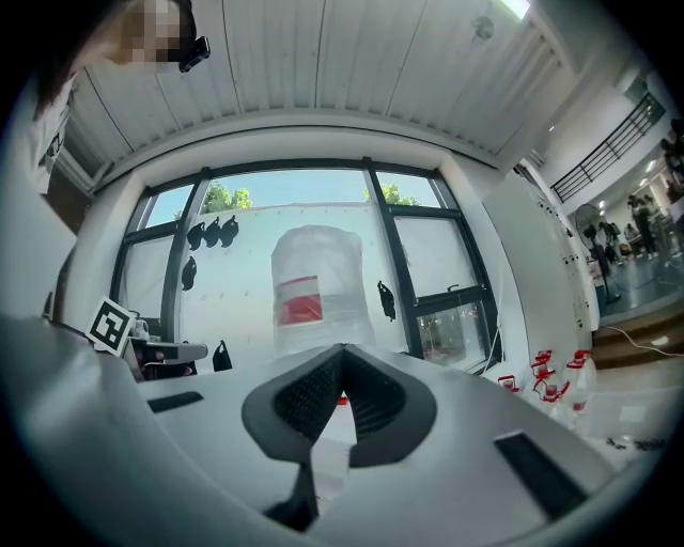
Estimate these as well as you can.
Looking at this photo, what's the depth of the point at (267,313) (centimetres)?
98.1 cm
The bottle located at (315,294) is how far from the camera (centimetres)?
34.6 cm
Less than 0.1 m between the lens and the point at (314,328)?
no
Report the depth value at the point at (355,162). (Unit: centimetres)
156.4 cm
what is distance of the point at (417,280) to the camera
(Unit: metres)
1.152 m
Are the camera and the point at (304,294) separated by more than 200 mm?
yes
